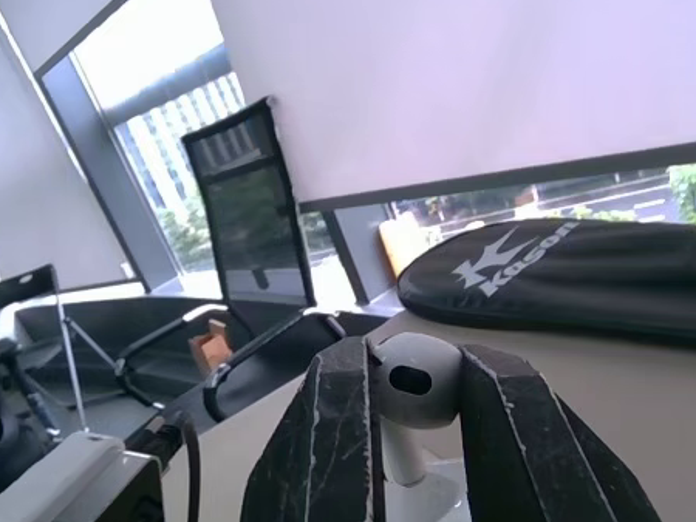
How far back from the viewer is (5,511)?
0.15 m

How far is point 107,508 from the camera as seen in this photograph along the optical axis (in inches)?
6.34

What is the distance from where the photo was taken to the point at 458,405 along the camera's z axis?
0.309 ft

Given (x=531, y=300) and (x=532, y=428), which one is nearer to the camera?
(x=532, y=428)

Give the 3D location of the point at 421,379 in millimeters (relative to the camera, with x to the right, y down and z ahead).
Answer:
(12, 19, 94)

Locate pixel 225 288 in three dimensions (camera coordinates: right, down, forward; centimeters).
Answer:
(-33.2, 7.6, 166.0)

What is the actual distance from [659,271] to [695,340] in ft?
0.29

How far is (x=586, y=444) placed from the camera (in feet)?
0.22

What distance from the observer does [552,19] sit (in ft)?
2.72

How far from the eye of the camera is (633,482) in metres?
0.06

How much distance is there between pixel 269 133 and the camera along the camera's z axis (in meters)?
1.34

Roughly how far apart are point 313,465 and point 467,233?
0.73 meters

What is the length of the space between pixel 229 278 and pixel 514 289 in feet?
3.80

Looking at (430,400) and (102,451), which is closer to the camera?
(430,400)

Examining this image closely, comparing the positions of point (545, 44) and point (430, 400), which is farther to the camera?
point (545, 44)

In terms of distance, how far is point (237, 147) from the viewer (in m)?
1.43

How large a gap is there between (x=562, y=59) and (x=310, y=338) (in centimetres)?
66.3

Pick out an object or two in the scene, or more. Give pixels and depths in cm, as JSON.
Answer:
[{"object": "small white earbud", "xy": [415, 376], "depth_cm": 9.5}]
